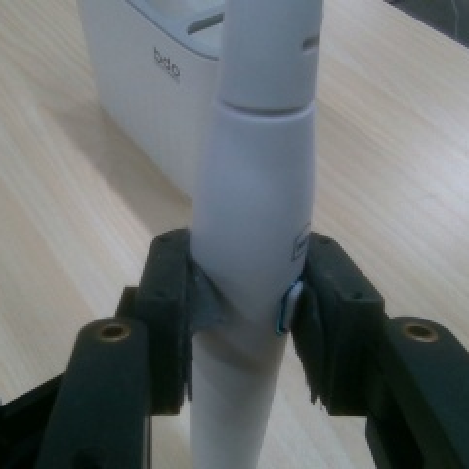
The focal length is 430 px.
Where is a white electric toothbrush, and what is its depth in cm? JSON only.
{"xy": [255, 184], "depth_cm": 7.7}
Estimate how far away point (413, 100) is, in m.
0.347
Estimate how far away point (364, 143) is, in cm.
31.7
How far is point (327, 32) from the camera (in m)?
0.395
